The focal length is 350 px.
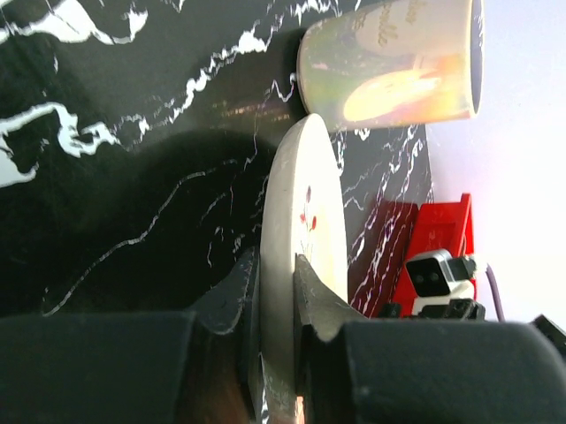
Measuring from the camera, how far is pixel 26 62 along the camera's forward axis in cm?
11.8

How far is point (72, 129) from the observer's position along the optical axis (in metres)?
0.13

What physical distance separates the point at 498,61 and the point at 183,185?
0.52m

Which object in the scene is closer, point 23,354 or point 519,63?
point 23,354

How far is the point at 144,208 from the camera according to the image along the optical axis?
15.9cm

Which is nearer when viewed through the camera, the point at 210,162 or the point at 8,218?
the point at 8,218

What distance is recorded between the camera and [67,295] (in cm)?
13.2

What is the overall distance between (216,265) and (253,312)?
0.11m

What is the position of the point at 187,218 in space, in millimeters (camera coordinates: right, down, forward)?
(-51, 2, 180)

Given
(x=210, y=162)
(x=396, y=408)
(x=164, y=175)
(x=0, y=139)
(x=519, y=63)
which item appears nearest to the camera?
(x=396, y=408)

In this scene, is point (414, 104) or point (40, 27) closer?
point (40, 27)

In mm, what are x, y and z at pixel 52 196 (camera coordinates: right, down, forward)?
(-86, -7, 127)

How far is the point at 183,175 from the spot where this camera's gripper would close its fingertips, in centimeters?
6.9

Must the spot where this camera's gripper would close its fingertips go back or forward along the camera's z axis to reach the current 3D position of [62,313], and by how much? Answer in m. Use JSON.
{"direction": "back", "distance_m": 0.018}

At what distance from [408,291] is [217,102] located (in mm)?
386

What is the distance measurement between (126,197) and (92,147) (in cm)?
2.5

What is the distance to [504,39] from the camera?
0.47m

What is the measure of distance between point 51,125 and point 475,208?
2.287ft

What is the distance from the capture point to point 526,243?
0.65 metres

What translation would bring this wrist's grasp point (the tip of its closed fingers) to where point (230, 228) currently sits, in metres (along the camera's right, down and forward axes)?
(-0.030, -0.011, 0.057)

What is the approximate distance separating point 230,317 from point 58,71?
11.6 cm

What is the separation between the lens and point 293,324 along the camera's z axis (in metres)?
0.11

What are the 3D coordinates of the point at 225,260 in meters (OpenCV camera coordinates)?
(-0.035, 0.027, 0.204)

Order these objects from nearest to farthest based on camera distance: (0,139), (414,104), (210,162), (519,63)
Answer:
(0,139) < (210,162) < (414,104) < (519,63)

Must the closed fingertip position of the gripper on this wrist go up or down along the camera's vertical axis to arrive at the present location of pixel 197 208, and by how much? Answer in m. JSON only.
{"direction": "up", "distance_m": 0.023}

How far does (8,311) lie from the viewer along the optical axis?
11.7 cm

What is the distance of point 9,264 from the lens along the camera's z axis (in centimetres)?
11.7
